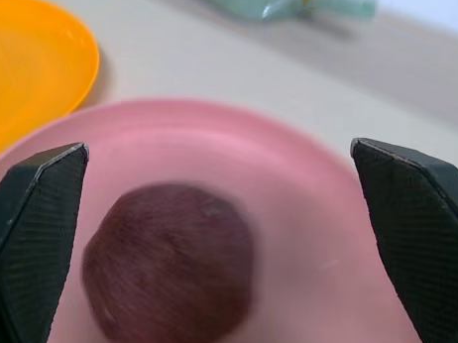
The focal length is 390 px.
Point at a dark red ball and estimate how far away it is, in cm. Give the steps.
Position in the image: (167, 269)
Endpoints: (82, 273), (253, 273)
Span in pixels = 253 - 82 = 171 px
Physical span ≈ 6.3 cm
Distance = focal length × physical span / span in pixels = 390 × 6.3 / 171 = 14.4 cm
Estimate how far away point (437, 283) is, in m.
0.068
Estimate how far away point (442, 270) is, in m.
0.067
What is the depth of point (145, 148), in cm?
21.6
